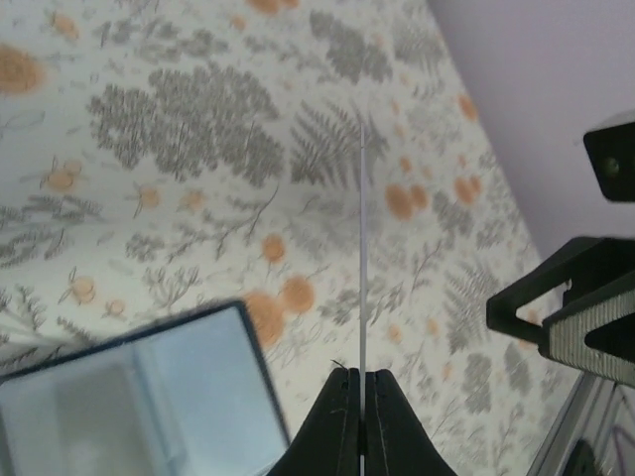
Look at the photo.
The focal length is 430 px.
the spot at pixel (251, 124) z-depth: 35.0cm
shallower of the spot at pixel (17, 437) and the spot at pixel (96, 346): the spot at pixel (17, 437)
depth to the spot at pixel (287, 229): 33.8cm
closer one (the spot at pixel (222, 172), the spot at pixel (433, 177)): the spot at pixel (222, 172)
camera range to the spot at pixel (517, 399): 46.8cm
